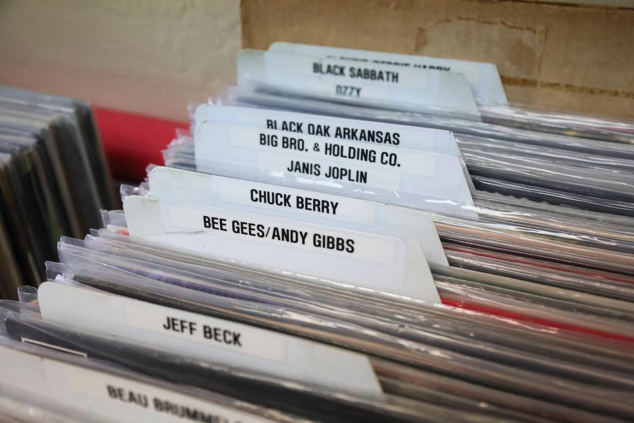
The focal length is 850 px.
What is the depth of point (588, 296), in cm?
39.1
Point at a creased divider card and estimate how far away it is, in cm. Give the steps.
Position in the image: (208, 338)
Opposite edges: (39, 297), (379, 383)
Size in pixels = sqrt((379 - 39)^2 + (383 - 297)^2) = 351 px
Physical size ≈ 15.5 cm
Depth = focal length * physical size / size in pixels = 850 * 15.5 / 351 = 37.5 cm
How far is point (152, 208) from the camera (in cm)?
42.1
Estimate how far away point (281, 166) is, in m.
0.45
